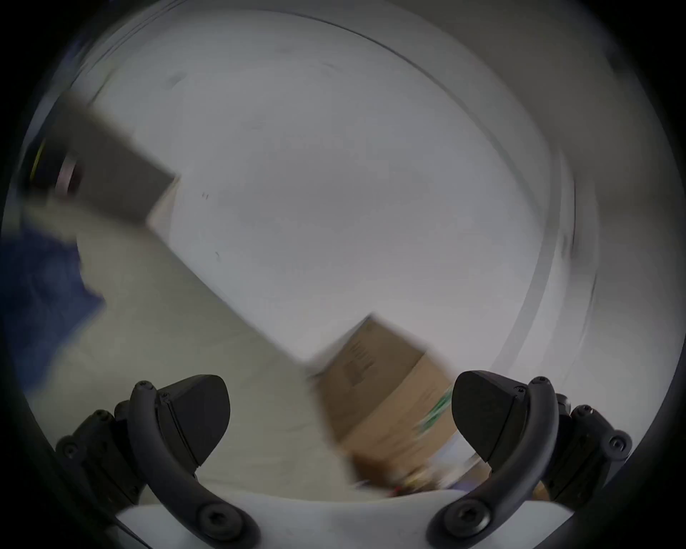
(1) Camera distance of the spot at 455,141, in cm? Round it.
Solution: Roughly 135 centimetres from the viewpoint.
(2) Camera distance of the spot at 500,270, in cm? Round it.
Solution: Roughly 149 centimetres from the viewpoint.
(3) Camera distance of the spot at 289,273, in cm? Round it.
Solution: Roughly 113 centimetres from the viewpoint.
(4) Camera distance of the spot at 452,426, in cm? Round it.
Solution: Roughly 69 centimetres from the viewpoint.
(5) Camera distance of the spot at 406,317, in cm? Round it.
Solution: Roughly 130 centimetres from the viewpoint.
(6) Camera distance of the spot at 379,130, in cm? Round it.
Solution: Roughly 121 centimetres from the viewpoint.
